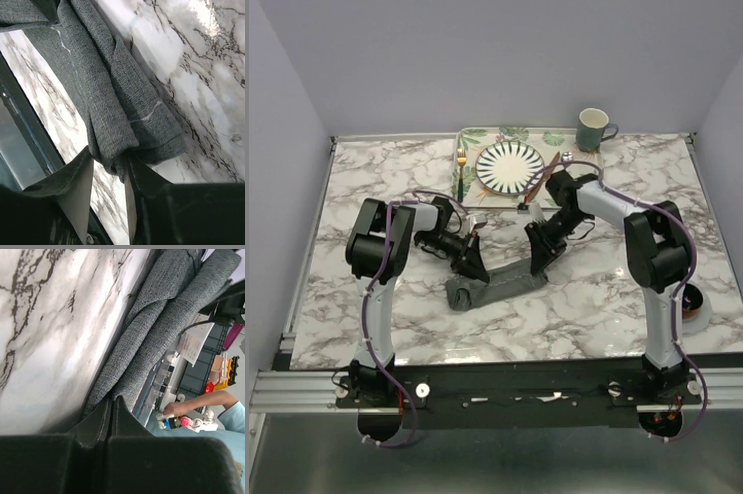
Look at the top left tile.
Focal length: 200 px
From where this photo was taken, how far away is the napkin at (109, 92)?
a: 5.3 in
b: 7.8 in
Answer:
a: 5.3 in
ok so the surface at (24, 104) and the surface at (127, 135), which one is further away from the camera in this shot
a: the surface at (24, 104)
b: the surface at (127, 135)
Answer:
a: the surface at (24, 104)
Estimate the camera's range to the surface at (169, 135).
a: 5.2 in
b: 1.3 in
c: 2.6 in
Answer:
a: 5.2 in
